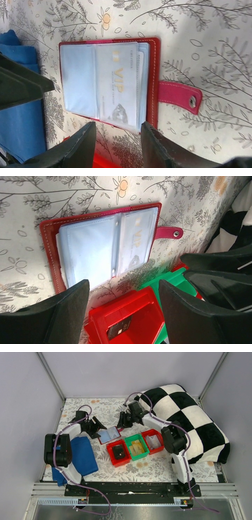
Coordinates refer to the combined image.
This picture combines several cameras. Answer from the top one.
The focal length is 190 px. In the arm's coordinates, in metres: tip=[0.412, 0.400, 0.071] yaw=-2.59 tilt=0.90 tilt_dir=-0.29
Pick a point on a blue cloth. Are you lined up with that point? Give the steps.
Blue cloth: at (20, 121)
Where the gripper would land, going straight down: (156, 107)
Error right in the image ≈ -0.264 m
Error up in the image ≈ -0.068 m
Image right, in the arm's axes = (cos(yaw), sin(yaw)) = (cos(-2.59), sin(-2.59)) = (-0.852, -0.524)
Image up, in the arm's axes = (-sin(yaw), cos(yaw)) = (0.524, -0.852)
Move = error right * image right + error up * image up = -0.264 * (-0.852, -0.524) + (-0.068) * (0.524, -0.852) = (0.189, 0.196) m
New position = tip + move = (0.412, 0.400) + (0.189, 0.196) = (0.601, 0.596) m
Distance to move = sqrt(0.189^2 + 0.196^2) = 0.272 m
Lined up (within 0.02 m)? 0.272 >= 0.02, so no
